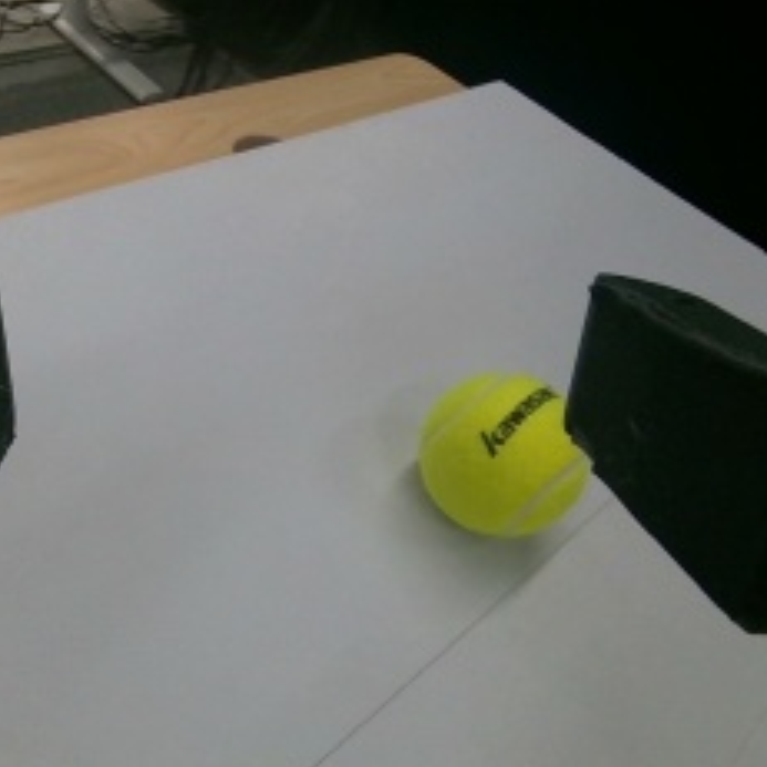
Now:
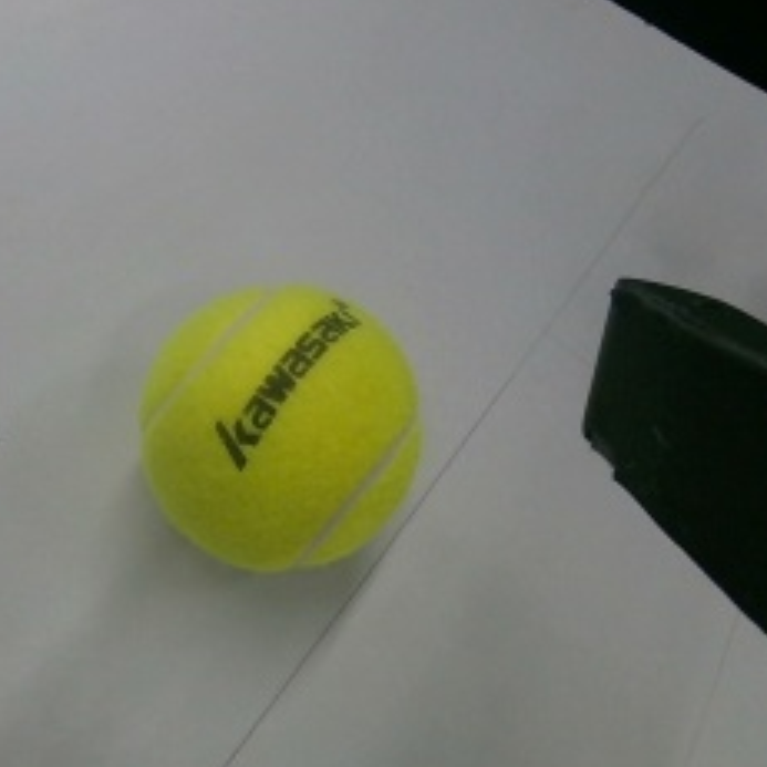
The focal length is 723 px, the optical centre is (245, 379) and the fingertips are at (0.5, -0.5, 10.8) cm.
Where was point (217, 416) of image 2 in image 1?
[481, 428]
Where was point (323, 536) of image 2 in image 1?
[532, 504]
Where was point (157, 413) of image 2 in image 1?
[441, 428]
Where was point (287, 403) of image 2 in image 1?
[521, 426]
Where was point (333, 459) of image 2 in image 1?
[543, 459]
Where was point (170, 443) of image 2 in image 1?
[450, 443]
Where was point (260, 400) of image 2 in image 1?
[506, 422]
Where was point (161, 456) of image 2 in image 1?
[439, 453]
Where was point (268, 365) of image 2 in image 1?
[512, 405]
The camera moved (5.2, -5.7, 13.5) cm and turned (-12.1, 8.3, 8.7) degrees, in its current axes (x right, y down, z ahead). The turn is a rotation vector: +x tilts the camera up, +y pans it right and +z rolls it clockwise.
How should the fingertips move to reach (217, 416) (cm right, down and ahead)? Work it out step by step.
In image 1: (481, 428)
Lens distortion: small
Without the rotation = (481, 428) rotated by (12.1, -8.3, -8.7) degrees = (365, 248)
Shift in y = 248 - 416 = -168 px
Pixels from centre = 248 - 379 = -131 px
Depth = (focal length * move down - pixels from centre * move ahead) / shift = (723 * (-5.7) - (-131) * 13.5) / (-168) = (-4121.1 - (-1768.5)) / (-168) = -2352.6 / (-168) = 14.0 cm
Right of the camera = (x - centre x) * depth / focal length = (217 - 245) * 14.0 / 723 = -0.5 cm
Down from the camera = (y - centre y) * depth / focal length = (416 - 379) * 14.0 / 723 = 0.7 cm
From the fingertips = (right, down, depth) - fingertips = (-0.5, 0.7, 14.0) - (0.5, -0.5, 10.8) = (-1.0, 1.2, 3.2) cm
Between the fingers? no
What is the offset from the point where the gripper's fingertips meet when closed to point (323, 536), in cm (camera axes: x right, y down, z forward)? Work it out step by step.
In image 1: (532, 504)
Lens distortion: small
Without the rotation = (532, 504) rotated by (12.1, -8.3, -8.7) degrees = (418, 314)
Shift in y = 314 - 536 = -222 px
Pixels from centre = 314 - 379 = -65 px
Depth = (focal length * move down - pixels from centre * move ahead) / shift = (723 * (-5.7) - (-65) * 13.5) / (-222) = (-4121.1 - (-877.5)) / (-222) = -3243.6 / (-222) = 14.6 cm
Right of the camera = (x - centre x) * depth / focal length = (323 - 245) * 14.6 / 723 = 1.6 cm
Down from the camera = (y - centre y) * depth / focal length = (536 - 379) * 14.6 / 723 = 3.2 cm
From the fingertips = (right, down, depth) - fingertips = (1.6, 3.2, 14.6) - (0.5, -0.5, 10.8) = (1.1, 3.7, 3.8) cm
Between the fingers? no
